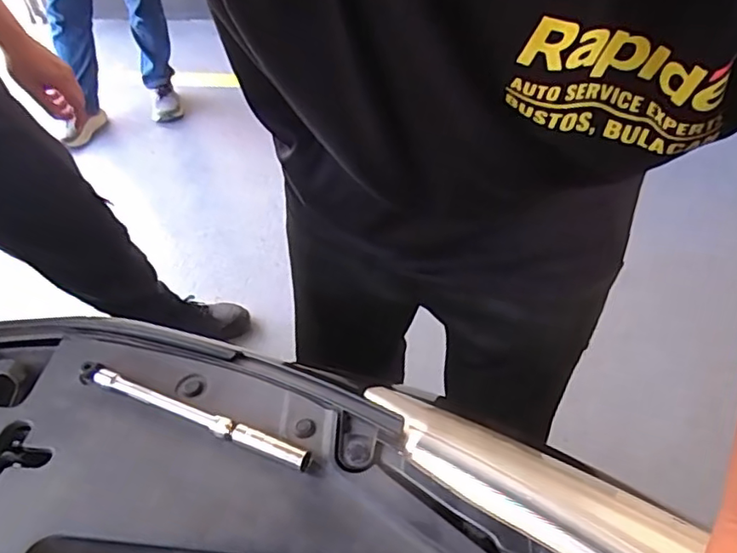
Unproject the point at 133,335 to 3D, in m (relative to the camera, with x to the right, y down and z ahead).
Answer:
(-0.245, 0.062, 0.603)

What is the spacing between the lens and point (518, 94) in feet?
0.79

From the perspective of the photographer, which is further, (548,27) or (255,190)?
(255,190)

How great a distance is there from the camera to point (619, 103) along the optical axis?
0.778 feet

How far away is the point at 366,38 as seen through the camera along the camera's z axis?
0.25m

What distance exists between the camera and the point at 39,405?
21.39 inches

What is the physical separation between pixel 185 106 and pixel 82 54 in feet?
1.31

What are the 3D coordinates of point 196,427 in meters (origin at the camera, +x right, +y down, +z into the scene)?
(-0.154, 0.135, 0.516)

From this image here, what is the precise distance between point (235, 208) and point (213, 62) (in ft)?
3.10

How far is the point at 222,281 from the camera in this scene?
165.3 centimetres

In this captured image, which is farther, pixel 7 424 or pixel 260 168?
pixel 260 168

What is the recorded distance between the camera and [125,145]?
2288 millimetres

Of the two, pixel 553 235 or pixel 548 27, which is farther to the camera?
pixel 553 235

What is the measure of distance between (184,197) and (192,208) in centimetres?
8.6

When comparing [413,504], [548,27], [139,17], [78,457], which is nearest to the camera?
[548,27]

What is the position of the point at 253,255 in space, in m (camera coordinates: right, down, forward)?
(-0.338, -0.061, 1.696)

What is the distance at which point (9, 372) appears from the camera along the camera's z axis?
0.58 meters

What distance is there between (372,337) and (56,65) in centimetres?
65.7

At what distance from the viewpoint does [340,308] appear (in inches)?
27.18

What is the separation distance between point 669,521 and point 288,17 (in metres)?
0.39

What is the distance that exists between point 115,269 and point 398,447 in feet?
2.90

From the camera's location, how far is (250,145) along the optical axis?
1971mm

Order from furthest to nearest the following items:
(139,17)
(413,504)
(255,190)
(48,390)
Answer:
1. (139,17)
2. (255,190)
3. (48,390)
4. (413,504)
